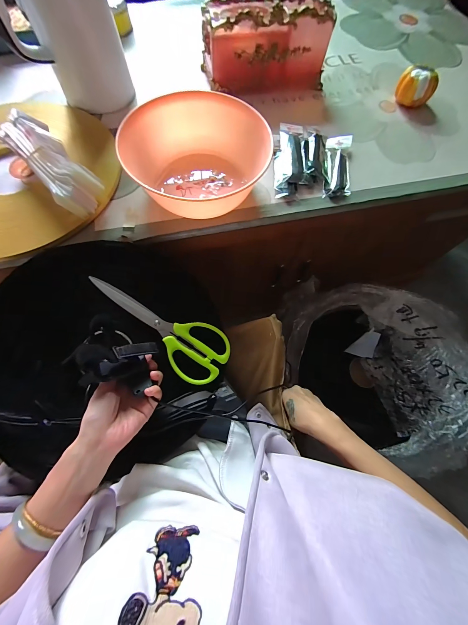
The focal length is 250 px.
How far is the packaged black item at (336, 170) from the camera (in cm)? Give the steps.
Opposite edges: (338, 136), (336, 198)
Actual span parallel to the image plane ~ 12.4 cm
Apparent span = sqrt((338 - 336)**2 + (198 - 136)**2) = 62 px
Distance = focal length * actual span / apparent span = 250 * 12.4 / 62 = 50.0 cm
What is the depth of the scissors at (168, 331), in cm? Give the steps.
Opposite edges: (91, 282), (227, 337)
Actual span parallel to the image plane ~ 23.8 cm
Apparent span = sqrt((227 - 91)**2 + (337 - 282)**2) = 147 px
Distance = focal length * actual span / apparent span = 250 * 23.8 / 147 = 40.5 cm
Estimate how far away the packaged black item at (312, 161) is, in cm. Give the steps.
Opposite edges: (313, 131), (311, 186)
Actual span parallel to the image plane ~ 10.9 cm
Apparent span = sqrt((313 - 311)**2 + (186 - 131)**2) = 55 px
Distance = focal length * actual span / apparent span = 250 * 10.9 / 55 = 49.5 cm
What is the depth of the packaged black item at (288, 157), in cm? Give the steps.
Opposite edges: (289, 124), (288, 197)
Actual span parallel to the image plane ~ 14.2 cm
Apparent span = sqrt((289 - 288)**2 + (197 - 124)**2) = 73 px
Distance = focal length * actual span / apparent span = 250 * 14.2 / 73 = 48.6 cm
